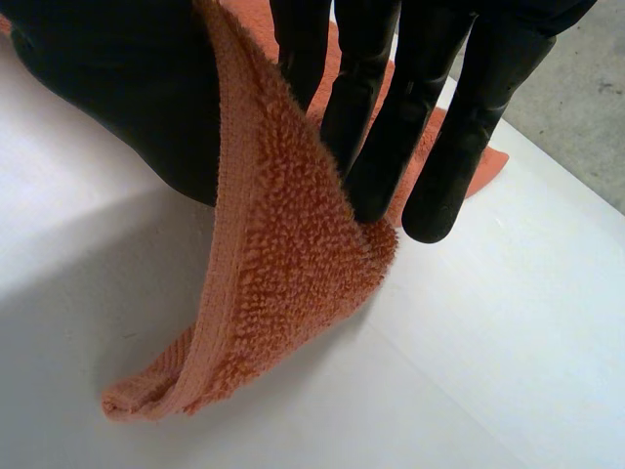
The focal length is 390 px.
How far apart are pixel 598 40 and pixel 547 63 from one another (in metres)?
0.057

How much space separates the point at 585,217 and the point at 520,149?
4.80 inches

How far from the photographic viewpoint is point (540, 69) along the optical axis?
1.747 feet

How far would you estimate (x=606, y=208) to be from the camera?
0.515 metres

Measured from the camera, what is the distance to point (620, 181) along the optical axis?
0.541 m

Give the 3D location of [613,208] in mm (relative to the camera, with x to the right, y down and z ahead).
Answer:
(429, -32, 537)

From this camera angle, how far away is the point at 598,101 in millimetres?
517

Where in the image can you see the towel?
[283, 274]

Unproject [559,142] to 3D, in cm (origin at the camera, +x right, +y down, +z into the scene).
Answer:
(36.6, -13.0, 55.7)

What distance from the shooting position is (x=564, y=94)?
531 millimetres

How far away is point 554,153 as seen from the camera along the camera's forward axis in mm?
567

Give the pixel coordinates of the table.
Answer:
(469, 371)

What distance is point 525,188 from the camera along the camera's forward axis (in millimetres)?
393

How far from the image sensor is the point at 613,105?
20.08 inches
